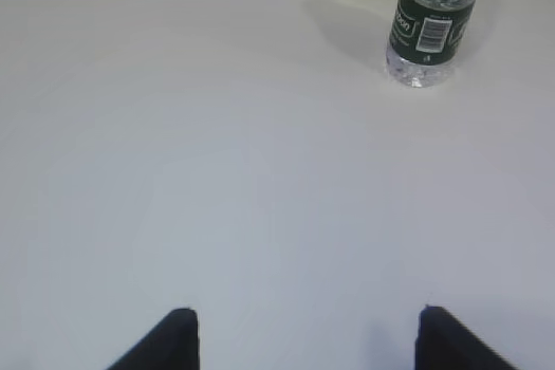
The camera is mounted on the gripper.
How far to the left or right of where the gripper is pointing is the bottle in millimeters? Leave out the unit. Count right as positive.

+96

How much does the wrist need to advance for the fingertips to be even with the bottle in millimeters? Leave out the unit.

310

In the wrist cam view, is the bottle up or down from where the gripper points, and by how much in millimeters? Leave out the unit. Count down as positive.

-75

